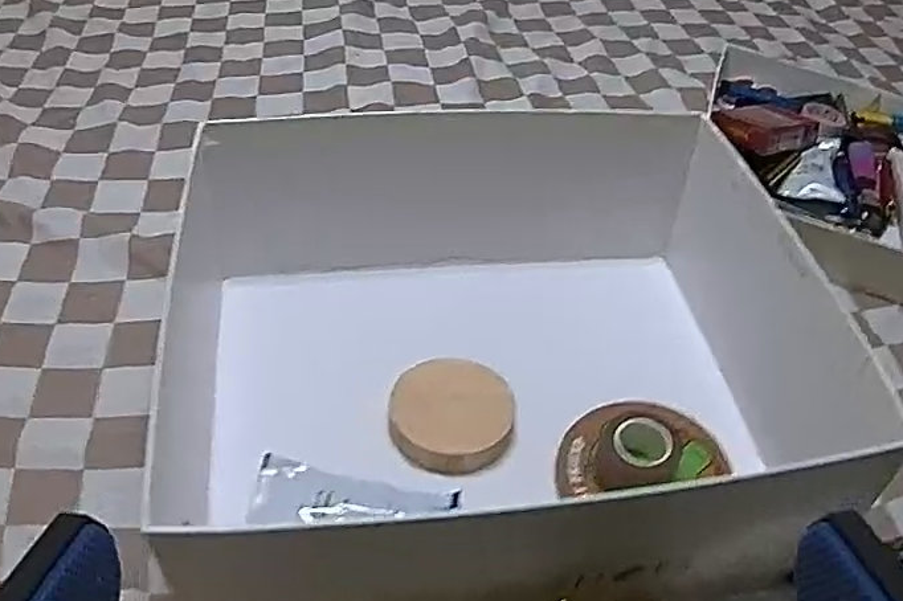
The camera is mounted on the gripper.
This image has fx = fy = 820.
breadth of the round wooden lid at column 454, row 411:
0.066 meters.
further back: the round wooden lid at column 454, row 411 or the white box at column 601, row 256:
The white box.
